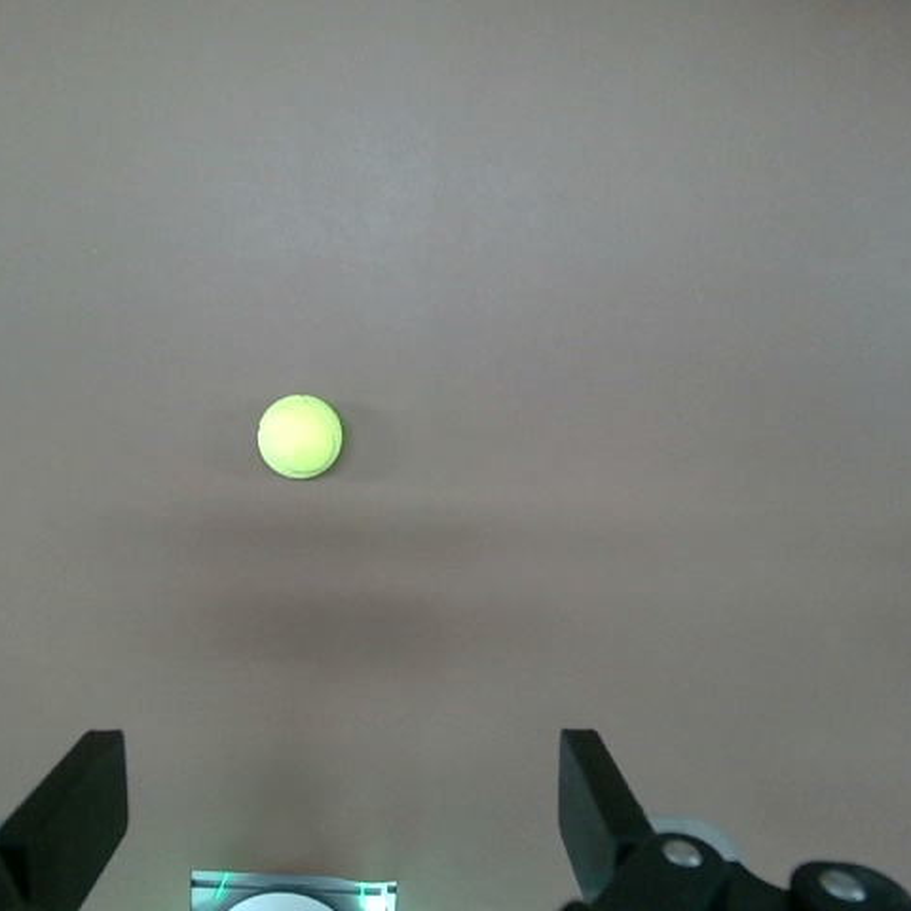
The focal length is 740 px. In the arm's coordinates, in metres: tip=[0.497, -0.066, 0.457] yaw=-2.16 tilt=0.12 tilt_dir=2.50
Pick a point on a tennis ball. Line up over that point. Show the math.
Tennis ball: pixel (298, 427)
Going straight down, the gripper lands at: (381, 424)
Offset right in the picture ≈ -0.062 m
Offset up in the picture ≈ 0.007 m
Picture right, in the arm's axes = (cos(yaw), sin(yaw)) = (cos(-2.16), sin(-2.16)) = (-0.556, -0.831)
Picture up, in the arm's axes = (-sin(yaw), cos(yaw)) = (0.831, -0.556)
Move = offset right × picture right + offset up × picture up = -0.062 × (-0.556, -0.831) + 0.007 × (0.831, -0.556) = (0.040, 0.048) m
Target = tip + move = (0.497, -0.066) + (0.040, 0.048) = (0.537, -0.018) m
Distance to move = √(0.040² + 0.048²) = 0.062 m
Lined up before moving (within 0.02 m)? 0.062 ≥ 0.02, so no
